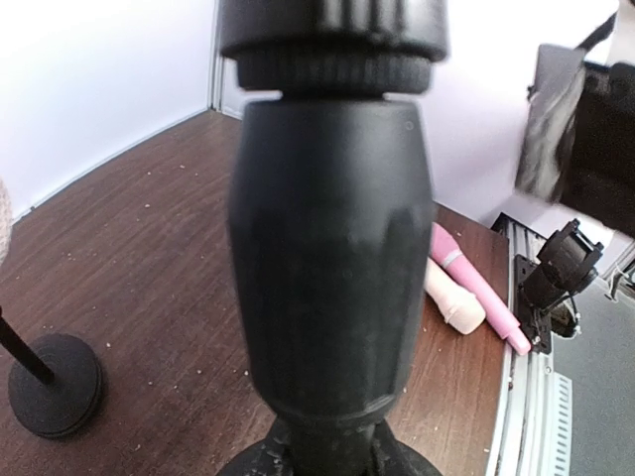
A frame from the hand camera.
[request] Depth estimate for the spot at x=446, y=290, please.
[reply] 39.9 centimetres
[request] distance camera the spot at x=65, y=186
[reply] 43.4 centimetres
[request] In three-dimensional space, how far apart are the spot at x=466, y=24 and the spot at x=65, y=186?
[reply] 72.8 centimetres
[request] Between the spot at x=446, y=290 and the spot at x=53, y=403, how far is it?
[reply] 45.3 centimetres
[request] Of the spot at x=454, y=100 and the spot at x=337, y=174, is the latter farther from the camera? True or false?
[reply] false
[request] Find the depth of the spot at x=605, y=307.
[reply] 50.0 centimetres
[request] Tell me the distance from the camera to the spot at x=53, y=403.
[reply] 21.5 centimetres
